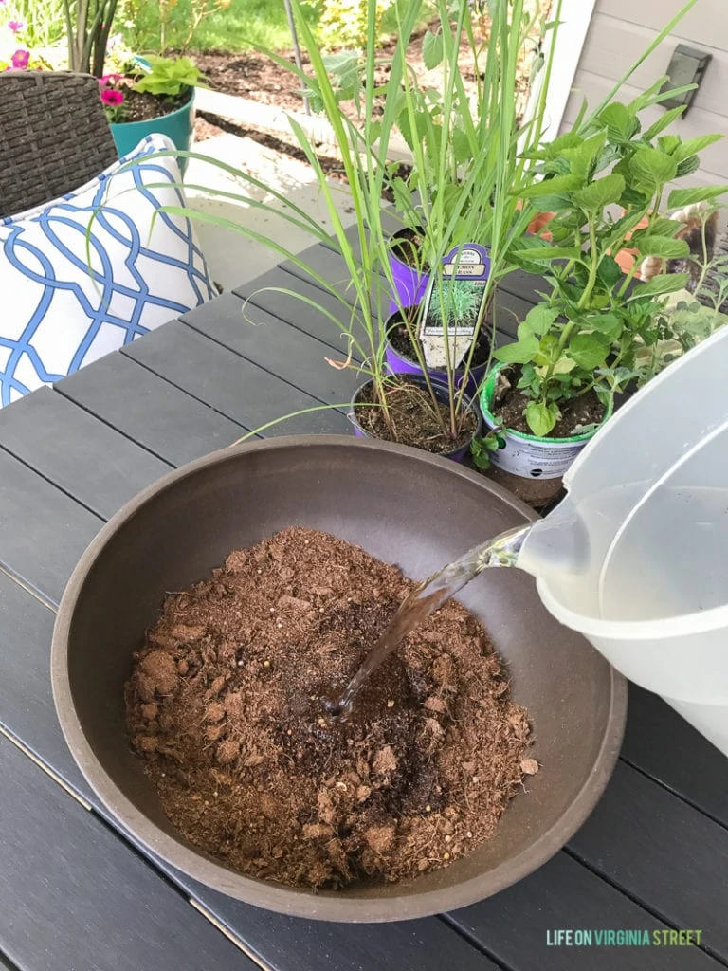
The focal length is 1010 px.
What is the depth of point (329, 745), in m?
0.70
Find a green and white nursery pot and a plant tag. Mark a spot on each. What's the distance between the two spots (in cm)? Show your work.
Green and white nursery pot: pixel (530, 446), depth ≈ 79.9 cm
Plant tag: pixel (454, 304), depth ≈ 79.9 cm
Difference across the image ≈ 12.7 cm
Depth difference = 79.9 − 79.9 = 0.0 cm
Total distance = √(difference across the image² + depth difference²) = √(12.7² + 0.0²) = 12.7 cm
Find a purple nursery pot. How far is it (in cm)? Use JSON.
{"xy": [441, 397], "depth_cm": 85.7}
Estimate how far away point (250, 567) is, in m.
0.79
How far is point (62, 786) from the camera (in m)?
0.69
